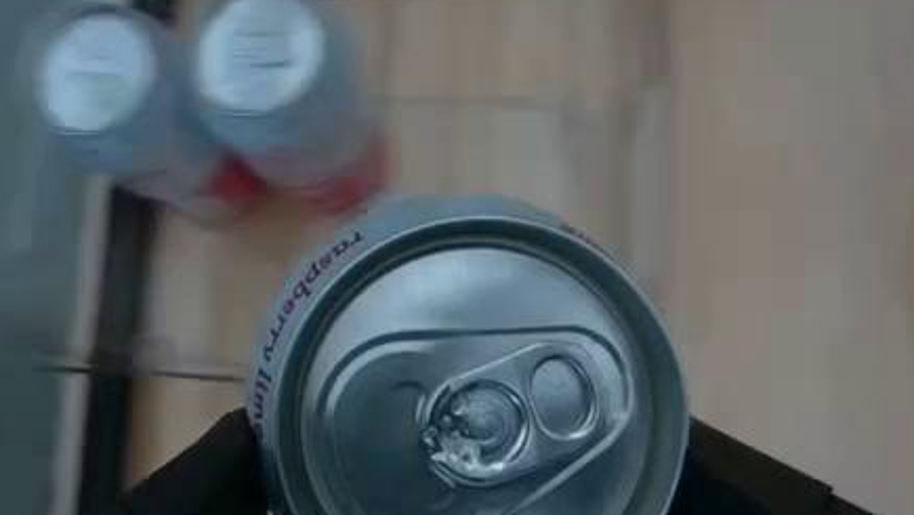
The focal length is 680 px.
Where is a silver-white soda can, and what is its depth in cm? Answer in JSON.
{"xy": [286, 106], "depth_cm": 24.3}
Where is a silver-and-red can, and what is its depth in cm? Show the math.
Pixel: (108, 64)
Edges: (78, 152), (184, 89)
Size in the image = sqrt((184 - 78)^2 + (152 - 89)^2) = 123 px
Physical size: about 4.6 cm
Depth = focal length * physical size / size in the image = 680 * 4.6 / 123 = 25.4 cm
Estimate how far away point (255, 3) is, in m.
0.248
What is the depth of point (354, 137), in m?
0.274
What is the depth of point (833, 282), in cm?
31.3
